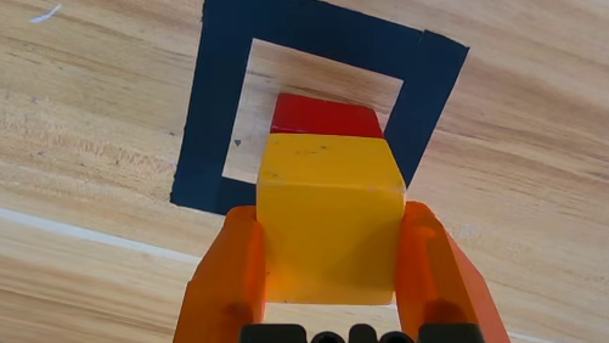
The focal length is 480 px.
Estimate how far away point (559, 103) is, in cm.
19.5
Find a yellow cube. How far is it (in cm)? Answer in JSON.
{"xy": [331, 190], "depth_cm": 12.8}
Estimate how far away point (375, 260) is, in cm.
13.9
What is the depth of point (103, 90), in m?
0.197
